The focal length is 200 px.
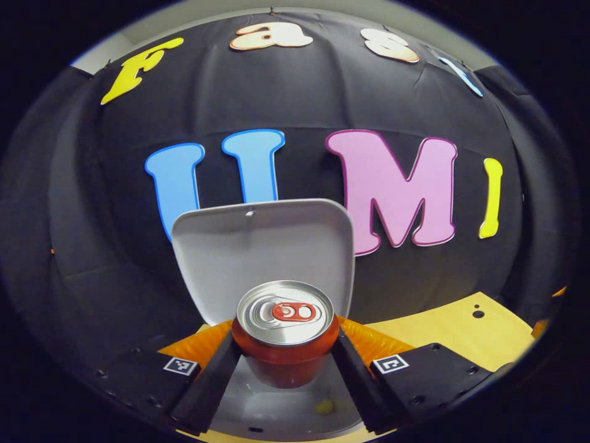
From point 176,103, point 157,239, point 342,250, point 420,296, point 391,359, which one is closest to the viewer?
point 391,359

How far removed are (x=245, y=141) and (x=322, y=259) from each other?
0.308m

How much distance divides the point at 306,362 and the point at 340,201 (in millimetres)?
357

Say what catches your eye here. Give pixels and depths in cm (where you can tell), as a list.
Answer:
- wooden table (458, 332)
- can (286, 332): 9.3 cm
- bin (286, 412)

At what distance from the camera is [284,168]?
383 millimetres

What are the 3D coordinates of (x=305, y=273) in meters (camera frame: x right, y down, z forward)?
(0.011, 0.062, 0.201)

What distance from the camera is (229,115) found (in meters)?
0.345

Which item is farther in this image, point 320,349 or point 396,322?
point 396,322

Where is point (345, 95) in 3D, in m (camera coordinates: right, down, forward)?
(0.117, -0.321, 0.344)

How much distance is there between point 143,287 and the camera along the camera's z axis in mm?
462

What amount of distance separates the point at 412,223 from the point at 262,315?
1.447ft

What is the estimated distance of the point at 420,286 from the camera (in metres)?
0.479

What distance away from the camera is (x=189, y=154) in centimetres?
35.4

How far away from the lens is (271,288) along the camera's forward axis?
0.121m

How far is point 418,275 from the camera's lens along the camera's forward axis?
466mm

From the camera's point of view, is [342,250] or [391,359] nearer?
[391,359]

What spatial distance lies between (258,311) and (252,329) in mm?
14

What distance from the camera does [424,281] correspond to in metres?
0.473
